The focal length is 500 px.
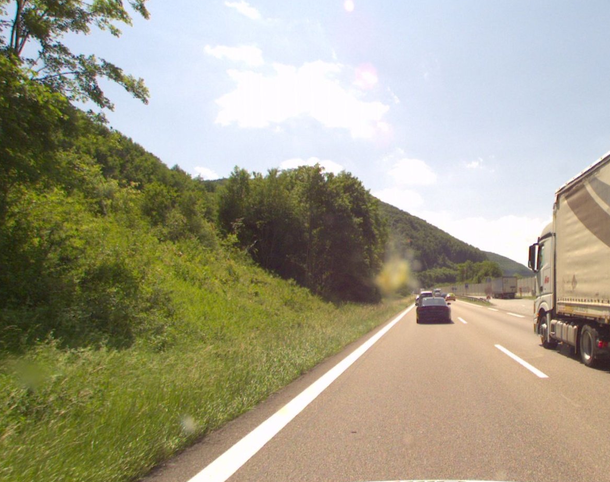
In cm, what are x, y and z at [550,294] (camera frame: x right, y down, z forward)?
(644, 134, 1222)

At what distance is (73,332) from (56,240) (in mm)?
3455

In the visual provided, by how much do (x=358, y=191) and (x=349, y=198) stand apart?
4920 mm

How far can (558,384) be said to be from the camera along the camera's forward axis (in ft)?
24.7

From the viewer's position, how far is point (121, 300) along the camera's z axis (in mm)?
12489

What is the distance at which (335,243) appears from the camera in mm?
47554

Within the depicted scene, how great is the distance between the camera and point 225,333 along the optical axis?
14918mm

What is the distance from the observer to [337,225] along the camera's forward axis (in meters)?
47.3

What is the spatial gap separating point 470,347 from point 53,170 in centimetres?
1077

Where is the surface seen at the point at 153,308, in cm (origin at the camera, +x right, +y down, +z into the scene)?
(-378, 180, 1428)

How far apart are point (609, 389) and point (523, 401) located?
174 centimetres

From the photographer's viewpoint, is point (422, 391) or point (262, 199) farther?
point (262, 199)

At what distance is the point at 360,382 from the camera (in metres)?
8.83

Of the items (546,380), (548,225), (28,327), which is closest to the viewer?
(546,380)

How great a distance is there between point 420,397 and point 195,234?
35.0 meters

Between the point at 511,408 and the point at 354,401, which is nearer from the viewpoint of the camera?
the point at 511,408

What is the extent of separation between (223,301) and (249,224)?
3400 centimetres

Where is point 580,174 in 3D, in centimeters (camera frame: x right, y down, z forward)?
(582, -145, 993)

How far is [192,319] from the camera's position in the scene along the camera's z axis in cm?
1475

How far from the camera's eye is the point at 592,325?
940 cm

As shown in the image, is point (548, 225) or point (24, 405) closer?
point (24, 405)

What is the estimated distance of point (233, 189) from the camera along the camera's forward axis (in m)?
50.2

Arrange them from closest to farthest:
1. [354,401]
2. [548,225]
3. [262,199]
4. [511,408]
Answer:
[511,408] < [354,401] < [548,225] < [262,199]
